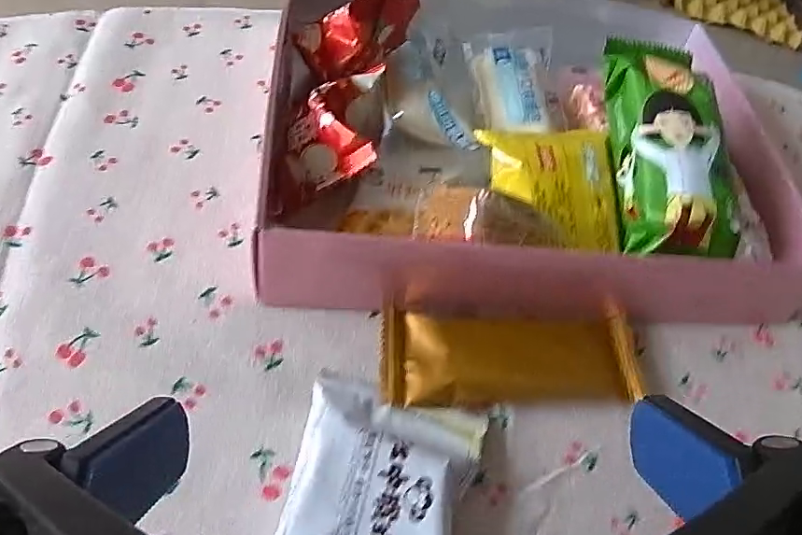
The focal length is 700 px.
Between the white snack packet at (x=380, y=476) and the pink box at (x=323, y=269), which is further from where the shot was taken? That's the pink box.
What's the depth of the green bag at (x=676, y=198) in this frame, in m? It's 0.262 metres away.
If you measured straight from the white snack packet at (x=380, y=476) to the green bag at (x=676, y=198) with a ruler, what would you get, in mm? About 156 millimetres.
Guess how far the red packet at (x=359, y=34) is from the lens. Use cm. Looks like 29.9 centimetres.
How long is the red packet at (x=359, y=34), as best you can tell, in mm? It's about 59 millimetres long.
